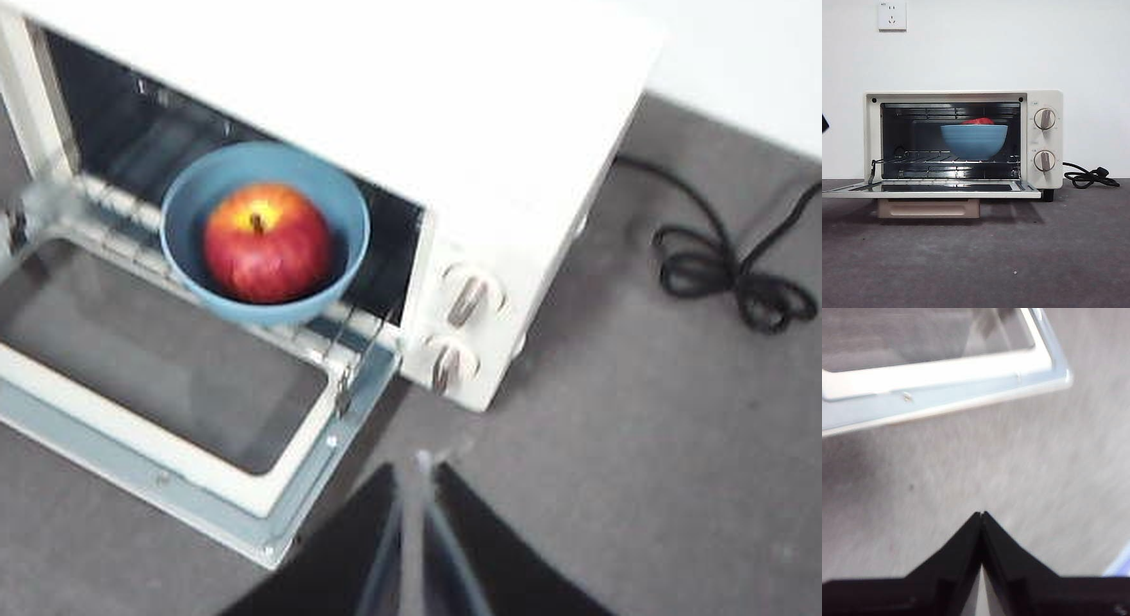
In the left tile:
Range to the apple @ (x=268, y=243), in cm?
47.7 cm.
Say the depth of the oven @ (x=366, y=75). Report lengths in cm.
47.8 cm.
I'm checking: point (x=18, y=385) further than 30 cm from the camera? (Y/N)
Y.
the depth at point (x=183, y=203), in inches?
19.9 in.
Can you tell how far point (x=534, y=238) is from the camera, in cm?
43.0 cm.
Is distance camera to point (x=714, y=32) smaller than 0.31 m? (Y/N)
N.
